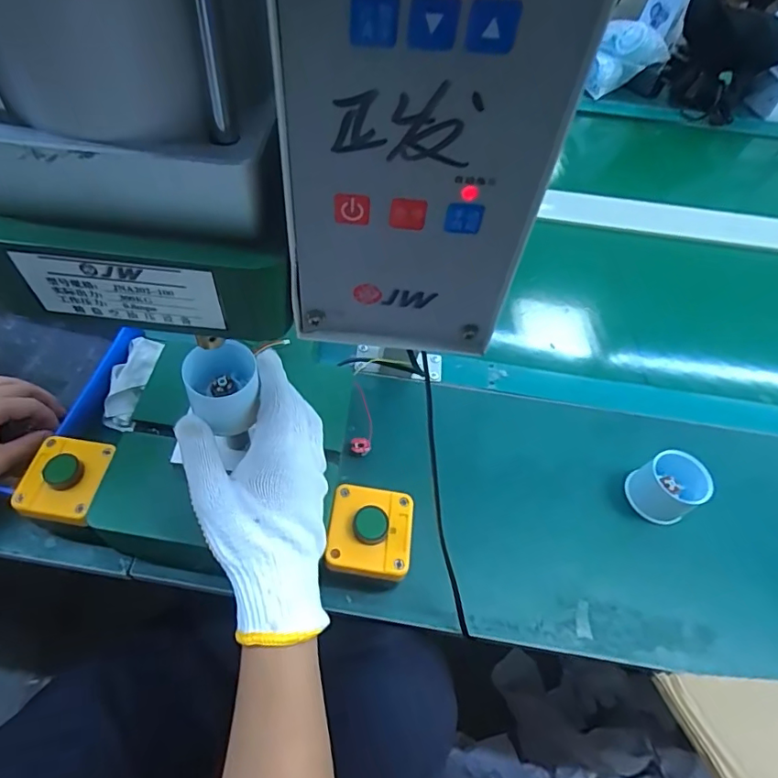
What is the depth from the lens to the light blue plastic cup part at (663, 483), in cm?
48.3
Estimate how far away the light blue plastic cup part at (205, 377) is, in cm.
37.7
